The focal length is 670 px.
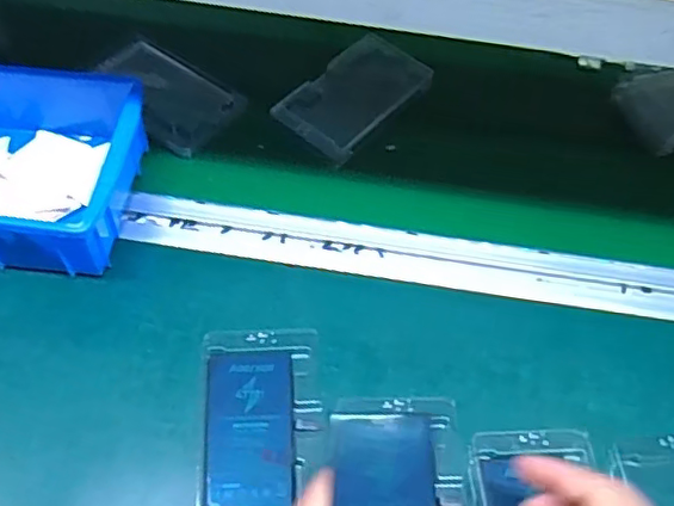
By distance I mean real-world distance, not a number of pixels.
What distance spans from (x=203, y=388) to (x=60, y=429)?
8.7 centimetres

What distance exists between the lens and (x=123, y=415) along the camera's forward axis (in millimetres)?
405

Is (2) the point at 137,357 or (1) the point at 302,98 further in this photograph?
(1) the point at 302,98

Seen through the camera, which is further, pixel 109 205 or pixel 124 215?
pixel 124 215

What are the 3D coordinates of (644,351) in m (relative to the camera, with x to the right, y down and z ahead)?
(0.209, 0.067, 0.455)

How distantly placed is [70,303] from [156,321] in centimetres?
6.0

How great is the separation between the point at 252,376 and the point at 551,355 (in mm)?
196

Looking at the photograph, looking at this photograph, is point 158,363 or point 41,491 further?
point 158,363

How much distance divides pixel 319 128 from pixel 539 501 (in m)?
0.315

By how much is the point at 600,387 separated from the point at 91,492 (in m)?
0.317

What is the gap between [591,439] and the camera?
0.406m

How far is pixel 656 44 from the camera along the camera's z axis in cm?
32.9

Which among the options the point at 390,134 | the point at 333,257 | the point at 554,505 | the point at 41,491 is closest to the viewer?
the point at 554,505

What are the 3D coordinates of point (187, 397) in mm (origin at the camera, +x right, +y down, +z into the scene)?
(-90, 88, 406)

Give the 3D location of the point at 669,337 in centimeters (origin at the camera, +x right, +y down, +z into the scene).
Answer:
(23.2, 5.9, 46.7)

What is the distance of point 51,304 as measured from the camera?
0.442 meters

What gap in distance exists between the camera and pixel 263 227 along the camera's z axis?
49.2cm

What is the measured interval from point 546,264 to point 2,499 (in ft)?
1.245

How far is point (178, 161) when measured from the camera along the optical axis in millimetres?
511

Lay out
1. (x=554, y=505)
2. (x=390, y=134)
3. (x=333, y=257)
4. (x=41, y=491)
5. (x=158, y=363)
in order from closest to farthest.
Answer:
1. (x=554, y=505)
2. (x=41, y=491)
3. (x=158, y=363)
4. (x=333, y=257)
5. (x=390, y=134)

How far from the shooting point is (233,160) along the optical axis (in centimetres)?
52.1

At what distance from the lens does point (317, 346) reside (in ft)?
1.403

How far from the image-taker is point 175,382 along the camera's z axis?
412 millimetres
